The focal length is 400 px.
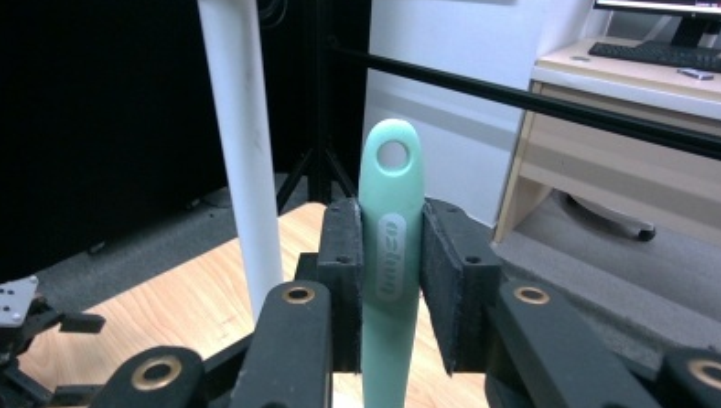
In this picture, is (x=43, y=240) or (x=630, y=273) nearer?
(x=43, y=240)

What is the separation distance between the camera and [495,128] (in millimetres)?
1445

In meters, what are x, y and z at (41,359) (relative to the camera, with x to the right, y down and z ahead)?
(-0.380, 0.186, 0.465)

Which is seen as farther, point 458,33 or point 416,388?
point 458,33

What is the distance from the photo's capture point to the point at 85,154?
120.4cm

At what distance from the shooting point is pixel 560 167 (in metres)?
1.376

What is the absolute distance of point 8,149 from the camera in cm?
105.1

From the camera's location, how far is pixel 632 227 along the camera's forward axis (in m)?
1.710

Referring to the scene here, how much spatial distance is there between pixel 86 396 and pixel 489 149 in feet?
4.567

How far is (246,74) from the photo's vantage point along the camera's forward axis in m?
0.143

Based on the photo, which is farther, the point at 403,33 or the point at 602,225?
the point at 602,225

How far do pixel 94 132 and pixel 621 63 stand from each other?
164.3cm

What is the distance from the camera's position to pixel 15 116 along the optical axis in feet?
3.389

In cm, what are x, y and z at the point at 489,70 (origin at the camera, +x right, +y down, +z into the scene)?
(44.6, -46.2, 137.7)

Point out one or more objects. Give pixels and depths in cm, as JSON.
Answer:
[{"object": "pole", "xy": [240, 143], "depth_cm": 15.6}]

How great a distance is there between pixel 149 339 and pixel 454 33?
1.340 meters

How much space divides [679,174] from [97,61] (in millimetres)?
1711

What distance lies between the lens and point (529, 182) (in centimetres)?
163.5
